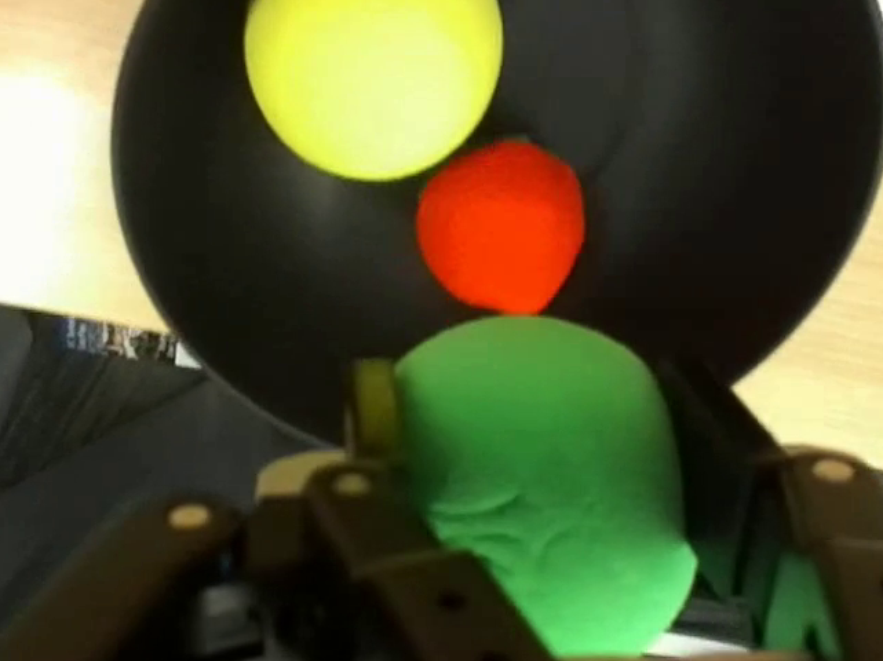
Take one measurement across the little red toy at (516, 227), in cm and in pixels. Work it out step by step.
Real size ≈ 4.5 cm
Opposite edges: (416, 227), (584, 227)
Size in pixels = 584 − 416 = 168 px
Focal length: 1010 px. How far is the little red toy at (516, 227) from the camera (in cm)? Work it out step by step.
Distance from the camera = focal length × real size / size in pixels = 1010 × 4.5 / 168 = 27.1 cm
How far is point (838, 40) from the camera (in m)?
0.21
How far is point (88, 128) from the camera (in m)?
0.29
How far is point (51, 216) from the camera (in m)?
0.30
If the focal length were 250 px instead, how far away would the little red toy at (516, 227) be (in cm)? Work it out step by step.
Distance from the camera = focal length × real size / size in pixels = 250 × 4.5 / 168 = 6.7 cm
